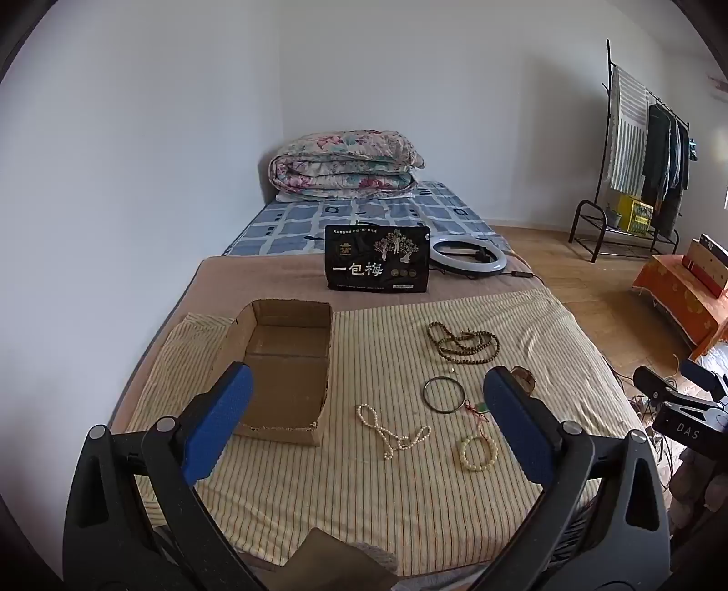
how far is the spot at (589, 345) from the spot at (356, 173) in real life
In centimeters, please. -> about 117.8 cm
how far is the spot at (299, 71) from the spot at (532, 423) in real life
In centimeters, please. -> about 188.9 cm
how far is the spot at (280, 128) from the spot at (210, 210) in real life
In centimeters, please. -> about 97.3 cm
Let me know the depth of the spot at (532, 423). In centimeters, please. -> about 6.9 cm
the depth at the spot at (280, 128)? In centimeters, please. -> about 143.9 cm
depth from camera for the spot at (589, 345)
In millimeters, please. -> about 471 mm
